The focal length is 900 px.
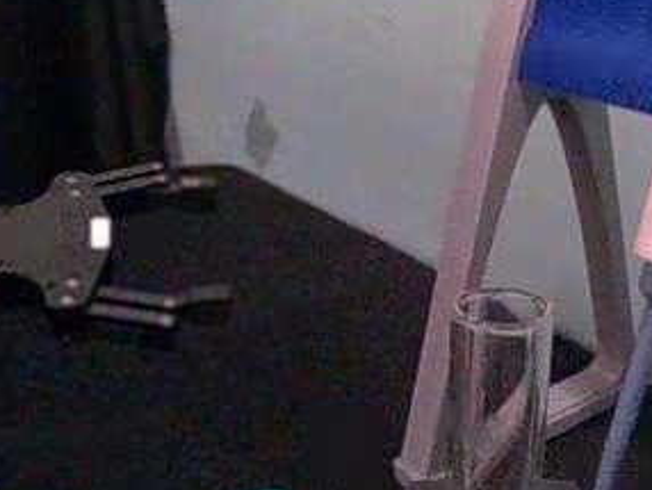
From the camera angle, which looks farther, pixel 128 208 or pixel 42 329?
pixel 42 329

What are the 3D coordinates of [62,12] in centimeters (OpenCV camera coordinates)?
(-27.8, -24.9, 99.7)

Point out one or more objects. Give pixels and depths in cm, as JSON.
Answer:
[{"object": "tube", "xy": [498, 406], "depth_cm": 13.7}]

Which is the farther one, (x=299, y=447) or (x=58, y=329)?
(x=299, y=447)

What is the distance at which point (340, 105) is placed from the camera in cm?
75.1

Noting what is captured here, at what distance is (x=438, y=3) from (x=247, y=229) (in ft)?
0.912

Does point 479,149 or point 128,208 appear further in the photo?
point 128,208

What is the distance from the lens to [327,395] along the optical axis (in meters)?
0.541

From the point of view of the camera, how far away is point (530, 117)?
1.294 ft

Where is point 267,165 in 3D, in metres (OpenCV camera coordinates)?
(-0.054, -0.078, 0.894)

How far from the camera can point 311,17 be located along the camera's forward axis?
2.469 ft

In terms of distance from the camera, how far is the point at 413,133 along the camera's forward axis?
673mm

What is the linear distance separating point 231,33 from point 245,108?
74mm

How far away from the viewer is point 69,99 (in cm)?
103.3

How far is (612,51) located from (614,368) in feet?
0.723

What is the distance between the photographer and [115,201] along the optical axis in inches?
17.88

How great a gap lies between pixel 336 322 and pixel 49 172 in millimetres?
544

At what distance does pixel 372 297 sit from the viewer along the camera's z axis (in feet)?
2.136
